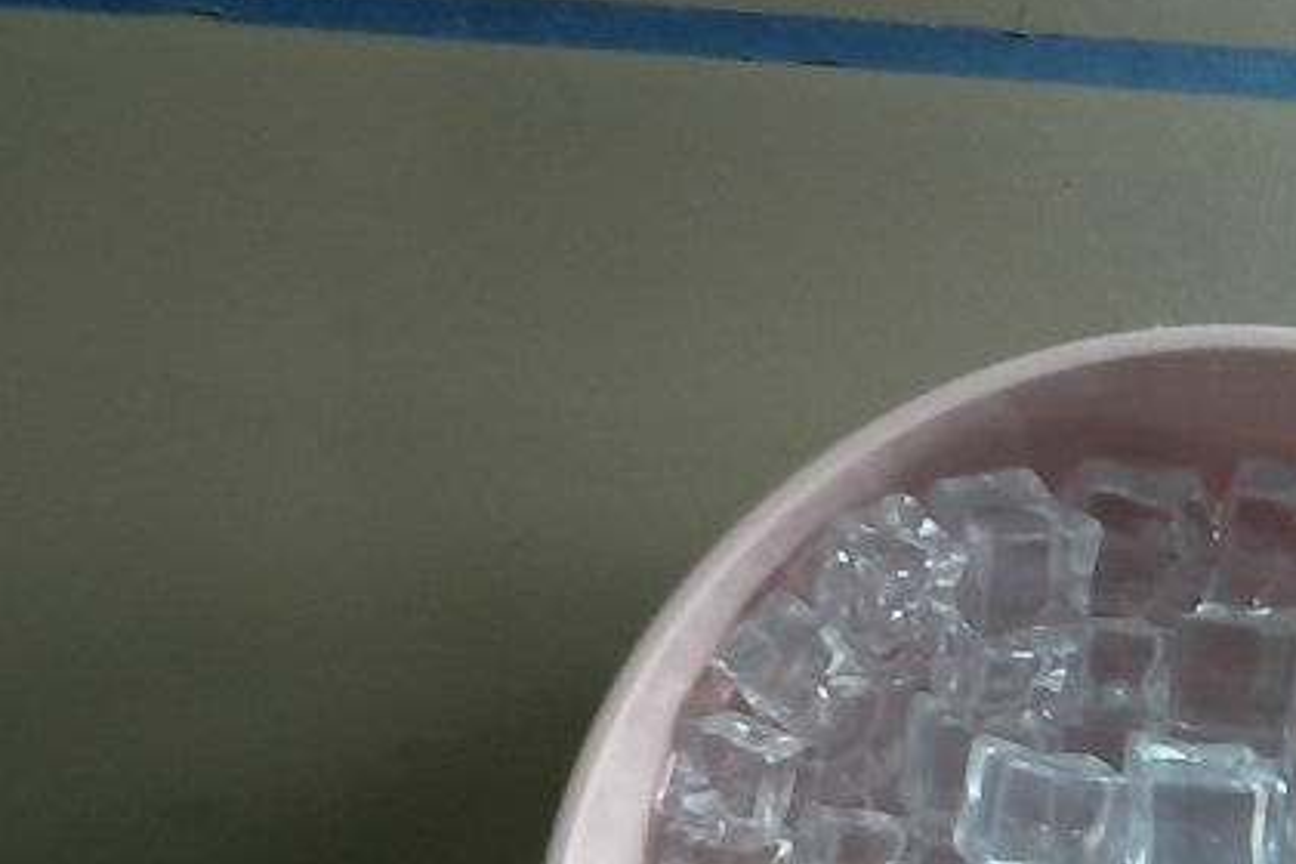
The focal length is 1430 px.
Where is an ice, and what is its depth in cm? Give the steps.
Position in the image: (1204, 800)
Endpoints: (1134, 830), (1282, 830)
Size in the image = 1282 - 1134 = 148 px
Real size ≈ 2.5 cm
Depth = focal length * real size / size in the image = 1430 * 2.5 / 148 = 24.2 cm
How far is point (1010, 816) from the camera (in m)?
0.244
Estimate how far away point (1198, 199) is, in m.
0.300
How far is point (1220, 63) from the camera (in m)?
0.299
